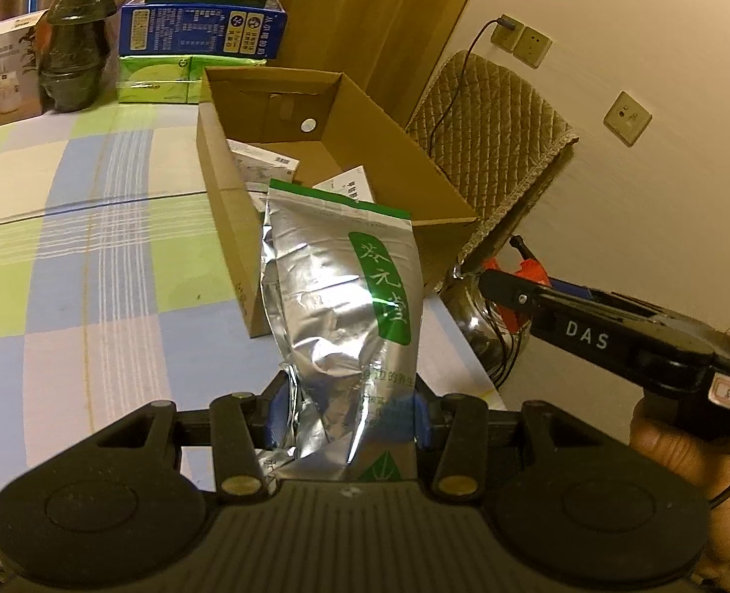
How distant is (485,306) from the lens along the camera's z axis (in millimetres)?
698

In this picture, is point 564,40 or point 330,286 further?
point 564,40

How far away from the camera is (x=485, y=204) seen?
2.657ft

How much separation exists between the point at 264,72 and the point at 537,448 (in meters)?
0.516

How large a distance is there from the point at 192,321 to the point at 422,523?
0.317 metres

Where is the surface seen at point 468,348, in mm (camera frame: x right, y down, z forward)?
(118, 59, 412)

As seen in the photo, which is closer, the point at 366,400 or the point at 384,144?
the point at 366,400

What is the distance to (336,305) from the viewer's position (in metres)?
0.138

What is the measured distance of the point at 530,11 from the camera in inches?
24.74

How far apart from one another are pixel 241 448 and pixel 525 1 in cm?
102.1

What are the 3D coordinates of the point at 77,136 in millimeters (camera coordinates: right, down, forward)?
(-441, -247, 403)

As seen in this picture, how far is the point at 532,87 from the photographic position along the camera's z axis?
2.199ft

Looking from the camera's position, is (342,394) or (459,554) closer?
(459,554)

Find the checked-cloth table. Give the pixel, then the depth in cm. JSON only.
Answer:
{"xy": [60, 251], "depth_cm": 30.1}

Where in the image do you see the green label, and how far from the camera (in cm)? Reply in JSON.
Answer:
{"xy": [387, 290], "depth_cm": 14.3}

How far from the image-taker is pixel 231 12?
426 mm

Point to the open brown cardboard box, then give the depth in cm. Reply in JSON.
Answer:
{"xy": [343, 93], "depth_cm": 49.1}

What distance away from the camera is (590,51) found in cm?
55.3

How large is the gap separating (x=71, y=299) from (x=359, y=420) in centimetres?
32.6

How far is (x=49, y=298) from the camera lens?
0.268 meters
